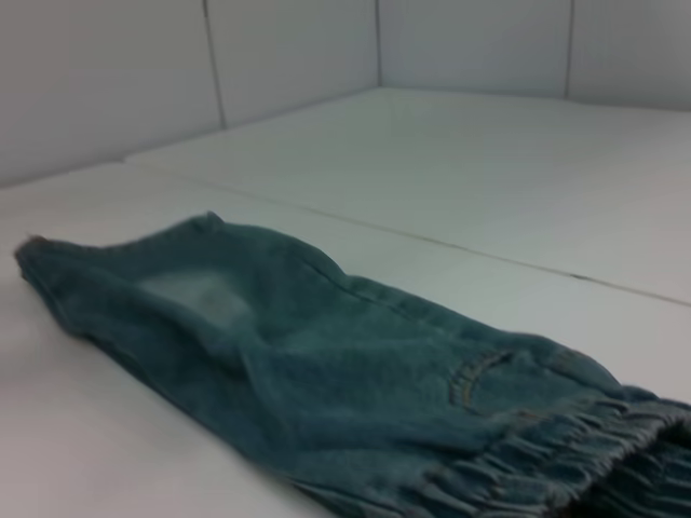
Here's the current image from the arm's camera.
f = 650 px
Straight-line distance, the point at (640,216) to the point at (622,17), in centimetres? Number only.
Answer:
53.0
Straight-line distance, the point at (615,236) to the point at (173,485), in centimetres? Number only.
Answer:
42.3
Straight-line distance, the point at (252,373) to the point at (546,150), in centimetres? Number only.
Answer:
59.5
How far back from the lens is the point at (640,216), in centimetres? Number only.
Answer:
61.1
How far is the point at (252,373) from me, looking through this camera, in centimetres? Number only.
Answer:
38.1
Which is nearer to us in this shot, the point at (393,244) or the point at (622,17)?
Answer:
point at (393,244)
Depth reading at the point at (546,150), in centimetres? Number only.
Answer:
84.5
